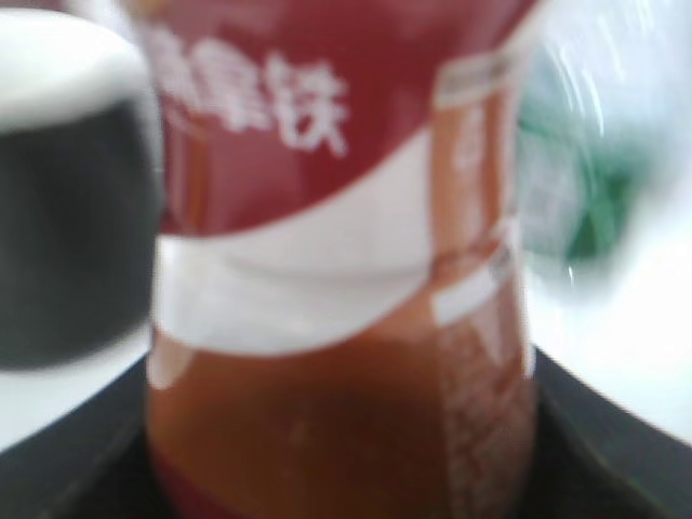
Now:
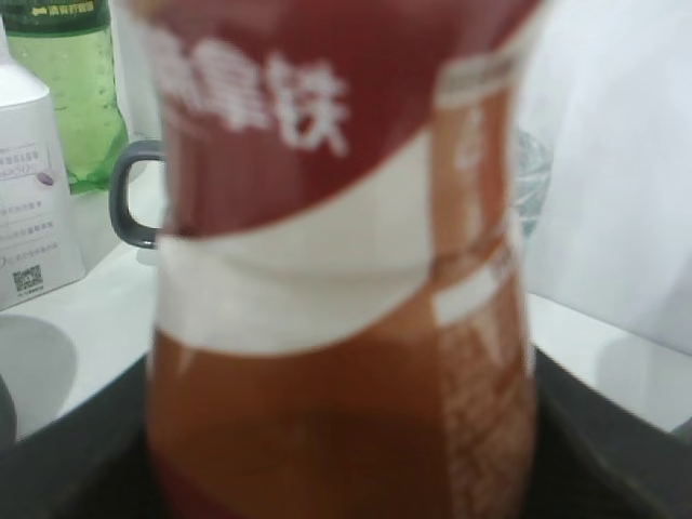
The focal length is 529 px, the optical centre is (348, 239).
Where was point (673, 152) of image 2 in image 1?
out of view
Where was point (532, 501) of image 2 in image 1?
on the gripper
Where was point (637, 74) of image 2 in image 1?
out of view
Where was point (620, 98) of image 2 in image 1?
out of view
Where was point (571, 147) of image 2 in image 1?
out of view
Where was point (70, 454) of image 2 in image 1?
on the gripper
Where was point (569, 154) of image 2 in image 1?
out of view
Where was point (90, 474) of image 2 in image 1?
on the gripper
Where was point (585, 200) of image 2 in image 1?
out of view
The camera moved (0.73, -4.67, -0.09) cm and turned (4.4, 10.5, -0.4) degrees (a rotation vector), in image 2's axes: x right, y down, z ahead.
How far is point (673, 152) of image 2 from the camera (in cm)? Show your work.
Match in image 1: out of view, so can't triangulate
Estimated depth ≈ 23.6 cm
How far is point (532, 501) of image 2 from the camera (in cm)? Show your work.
Match in image 1: it moves with the camera, so can't triangulate
Estimated depth ≈ 8.4 cm
